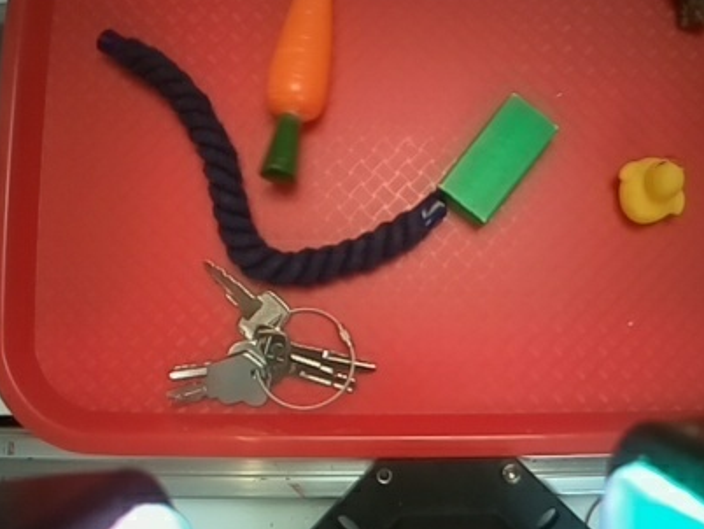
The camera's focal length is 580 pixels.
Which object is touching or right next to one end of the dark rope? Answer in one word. Block
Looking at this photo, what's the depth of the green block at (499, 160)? The green block at (499, 160) appears at a camera distance of 277 millimeters.
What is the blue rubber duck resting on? The duck is yellow, and it's on a red tray
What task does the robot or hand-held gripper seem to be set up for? Picking up assorted objects
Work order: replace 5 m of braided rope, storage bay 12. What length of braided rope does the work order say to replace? 5 m
